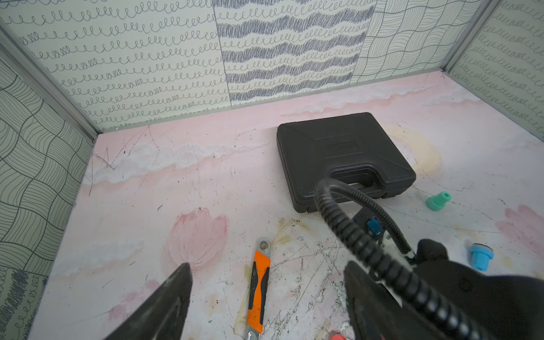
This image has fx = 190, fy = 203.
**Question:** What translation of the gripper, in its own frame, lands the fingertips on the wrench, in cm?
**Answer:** Left by 1.5 cm, down by 20.6 cm, forward by 11.7 cm

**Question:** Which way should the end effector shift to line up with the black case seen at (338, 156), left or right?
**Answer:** Right

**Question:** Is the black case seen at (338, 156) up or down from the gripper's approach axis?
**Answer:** Down

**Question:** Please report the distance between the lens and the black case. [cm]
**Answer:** 37.5 cm

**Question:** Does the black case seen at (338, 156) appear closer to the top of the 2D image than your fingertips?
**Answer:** Yes

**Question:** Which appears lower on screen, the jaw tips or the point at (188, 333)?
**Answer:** The point at (188, 333)

